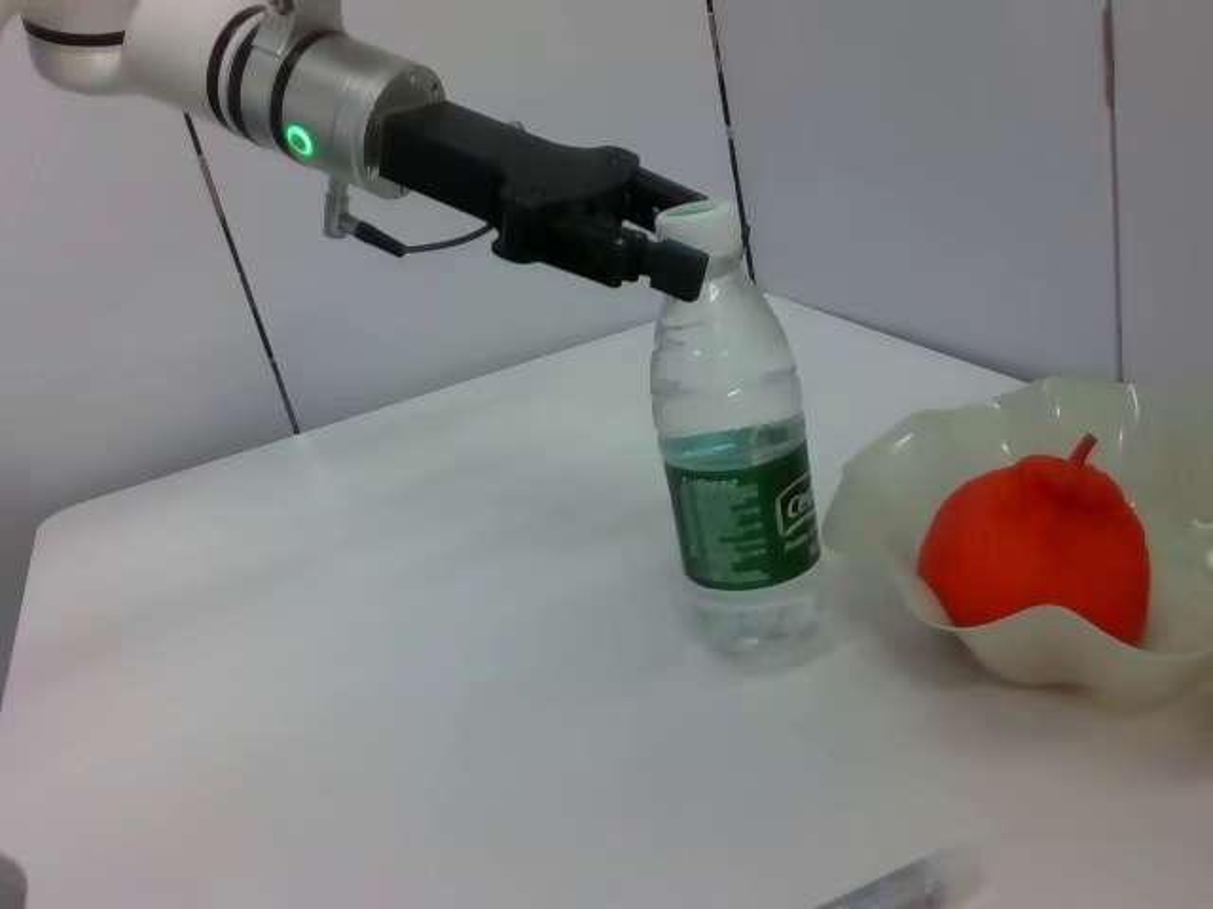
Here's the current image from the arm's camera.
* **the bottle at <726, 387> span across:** 0.056 m
